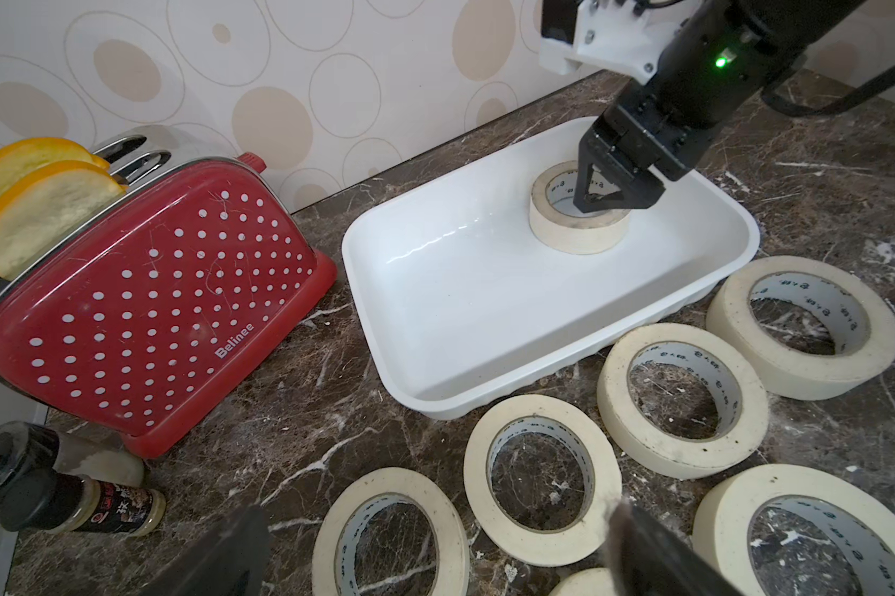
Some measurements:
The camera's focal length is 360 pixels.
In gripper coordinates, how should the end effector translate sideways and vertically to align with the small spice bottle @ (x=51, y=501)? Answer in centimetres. Aligning the claw with the small spice bottle @ (x=51, y=501) in the gripper's own frame takes 28.8 centimetres left and 14.5 centimetres down.
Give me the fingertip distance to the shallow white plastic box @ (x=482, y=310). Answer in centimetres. The shallow white plastic box @ (x=482, y=310) is 31.2 centimetres away.
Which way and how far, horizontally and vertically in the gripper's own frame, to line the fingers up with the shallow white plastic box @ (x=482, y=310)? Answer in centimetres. To center the shallow white plastic box @ (x=482, y=310) on the tool axis, the gripper moves 4.9 centimetres right and 8.3 centimetres down.
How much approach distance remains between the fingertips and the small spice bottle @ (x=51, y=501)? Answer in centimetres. 11.9 centimetres more.
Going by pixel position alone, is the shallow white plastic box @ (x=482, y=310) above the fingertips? Yes.
